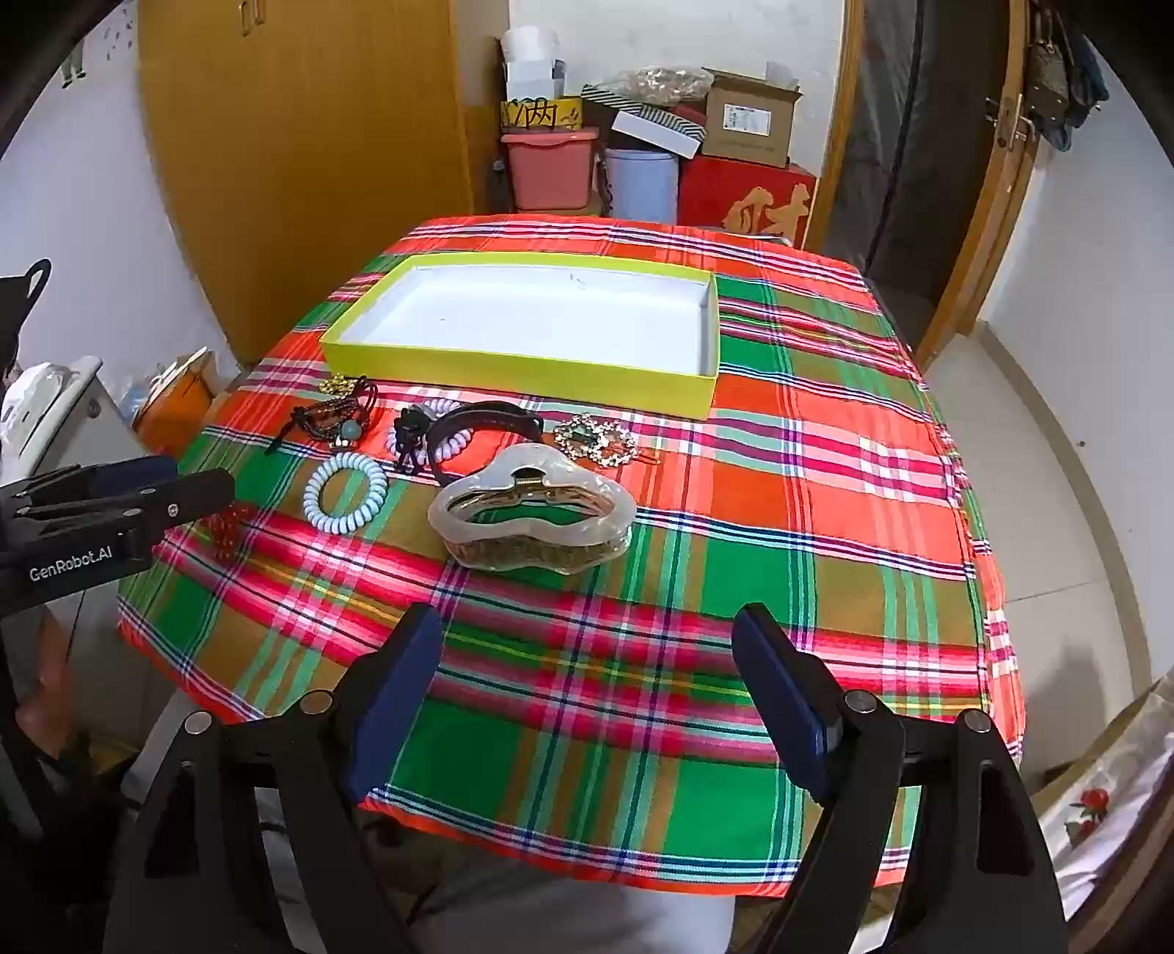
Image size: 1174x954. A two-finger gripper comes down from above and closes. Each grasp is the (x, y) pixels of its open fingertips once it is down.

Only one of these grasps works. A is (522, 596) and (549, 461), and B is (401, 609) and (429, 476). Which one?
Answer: A

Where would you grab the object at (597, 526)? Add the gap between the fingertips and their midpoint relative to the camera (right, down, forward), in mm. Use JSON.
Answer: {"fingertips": [[580, 459], [588, 608]], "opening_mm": 82, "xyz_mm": [0, 15, 210]}

